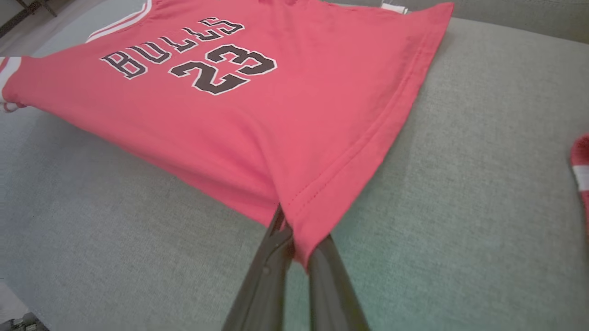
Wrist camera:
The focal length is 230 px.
deeper object, the spot at pixel column 142, row 205 vs the spot at pixel column 486, row 187 ... spot at pixel column 142, row 205
depth reading for the spot at pixel column 200, row 298 (cm) ... 16.1
Distance (the spot at pixel column 386, row 88, the spot at pixel column 200, row 298) (cm) ... 22.4
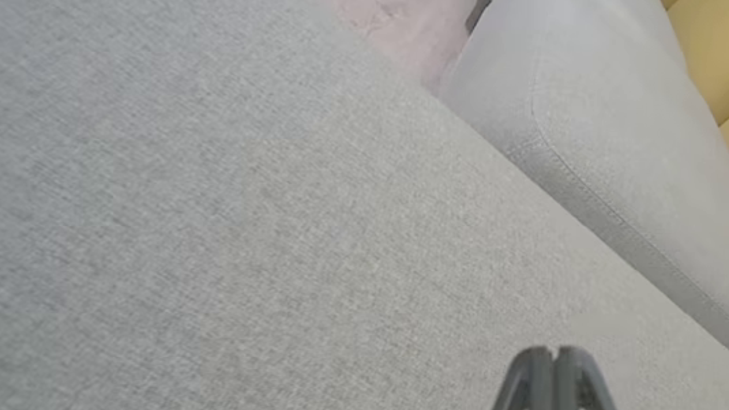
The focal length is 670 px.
deeper object, the spot at pixel column 556, row 274 vs the spot at pixel column 156, row 55 ... spot at pixel column 556, row 274
depth reading for the spot at pixel column 379, row 320 (cm) ... 25.0
Distance (the spot at pixel column 156, row 55, the spot at pixel column 538, row 387) (cm) ... 24.0
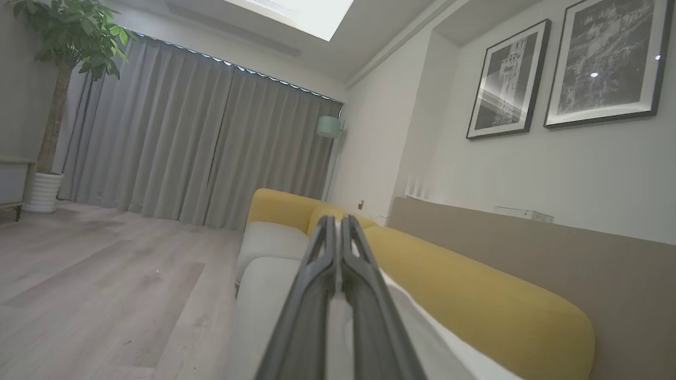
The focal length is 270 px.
deeper object, the spot at pixel column 312, row 69 vs the spot at pixel column 170, row 286 ... spot at pixel column 312, row 69
depth reading for the spot at pixel column 251, row 81 (cm) ... 353.7
Distance (the spot at pixel column 170, row 286, the spot at pixel column 312, row 69) (cm) ... 320.1
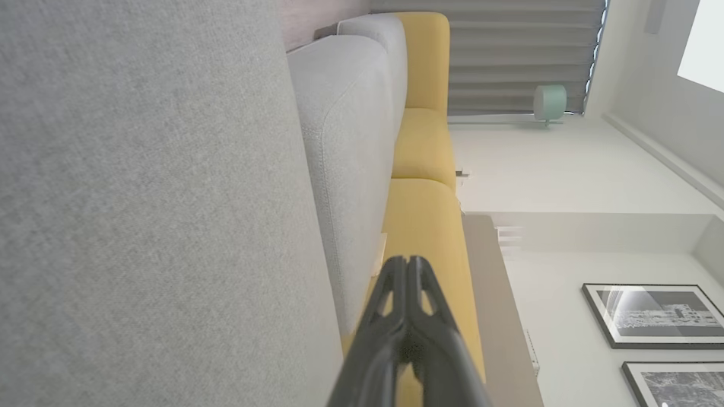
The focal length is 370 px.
deeper object, the spot at pixel column 474, row 14 vs the spot at pixel column 506, row 256 ... spot at pixel column 474, row 14
depth reading for the spot at pixel column 246, row 66 (cm) ... 27.8
Distance (the spot at pixel column 430, row 138, the spot at pixel column 92, row 382) (cm) ... 219.6
